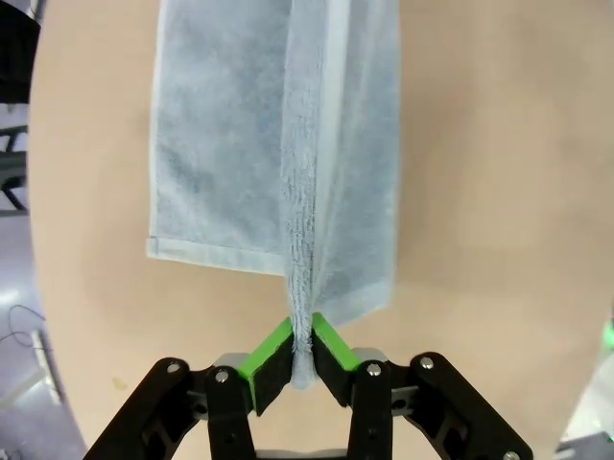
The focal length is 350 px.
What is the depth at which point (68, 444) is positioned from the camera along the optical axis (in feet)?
5.08

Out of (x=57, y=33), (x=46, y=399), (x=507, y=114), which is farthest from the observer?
(x=46, y=399)

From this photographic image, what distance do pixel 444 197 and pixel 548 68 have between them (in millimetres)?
146

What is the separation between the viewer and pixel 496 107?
0.728ft

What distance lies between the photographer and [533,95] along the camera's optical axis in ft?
0.71

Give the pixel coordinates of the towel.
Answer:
[279,144]

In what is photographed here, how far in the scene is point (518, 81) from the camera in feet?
0.71

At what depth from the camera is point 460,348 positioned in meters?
0.26

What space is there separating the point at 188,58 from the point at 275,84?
7.6 cm

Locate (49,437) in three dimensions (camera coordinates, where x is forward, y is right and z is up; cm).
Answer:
(157.4, -171.9, -135.0)

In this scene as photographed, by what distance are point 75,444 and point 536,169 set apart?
247.3 centimetres

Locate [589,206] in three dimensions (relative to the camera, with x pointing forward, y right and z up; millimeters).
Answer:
(225, 239, 25)

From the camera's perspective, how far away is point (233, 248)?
265 mm

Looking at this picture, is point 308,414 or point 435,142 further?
point 308,414

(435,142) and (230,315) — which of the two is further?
(230,315)

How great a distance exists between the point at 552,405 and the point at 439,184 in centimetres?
26.3

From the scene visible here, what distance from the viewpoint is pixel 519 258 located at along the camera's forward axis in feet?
0.79

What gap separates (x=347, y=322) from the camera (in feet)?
0.85
